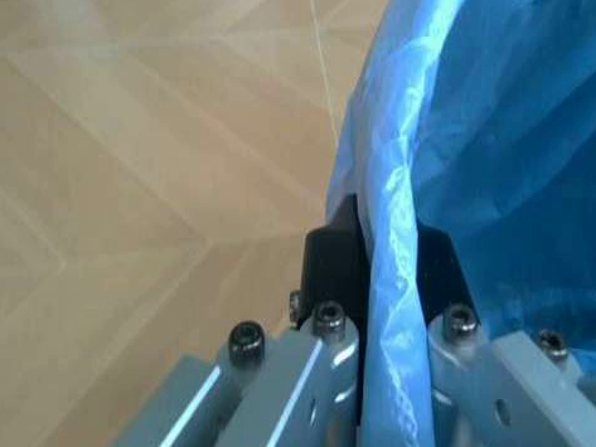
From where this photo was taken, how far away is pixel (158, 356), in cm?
53.0 cm
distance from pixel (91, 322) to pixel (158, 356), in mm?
102 mm
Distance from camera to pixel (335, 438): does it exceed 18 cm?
no
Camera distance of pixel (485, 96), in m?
0.170 m
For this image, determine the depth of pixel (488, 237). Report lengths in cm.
22.8 cm
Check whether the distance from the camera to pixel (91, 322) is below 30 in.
yes
